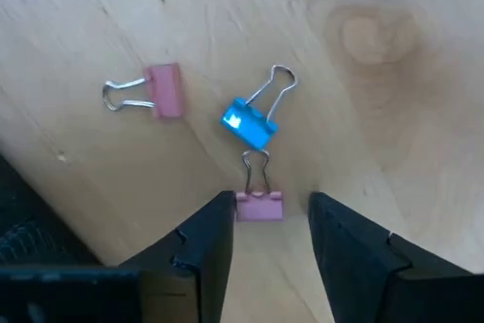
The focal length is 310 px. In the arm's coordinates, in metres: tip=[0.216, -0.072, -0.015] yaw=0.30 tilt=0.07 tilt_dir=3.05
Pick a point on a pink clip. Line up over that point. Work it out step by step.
Pink clip: pixel (259, 204)
Where the gripper would land: (273, 206)
Offset right in the picture ≈ -0.005 m
Offset up in the picture ≈ 0.005 m
Picture right, in the arm's axes = (cos(yaw), sin(yaw)) = (cos(0.30), sin(0.30)) = (0.955, 0.296)
Picture up, in the arm's axes = (-sin(yaw), cos(yaw)) = (-0.296, 0.955)
Move = offset right × picture right + offset up × picture up = -0.005 × (0.955, 0.296) + 0.005 × (-0.296, 0.955) = (-0.006, 0.003) m
Goal = tip + move = (0.216, -0.072) + (-0.006, 0.003) = (0.210, -0.069) m
Distance to move = √((-0.006)² + 0.003²) = 0.007 m
Lined up before the move (within 0.02 m)? 0.007 < 0.02, so yes
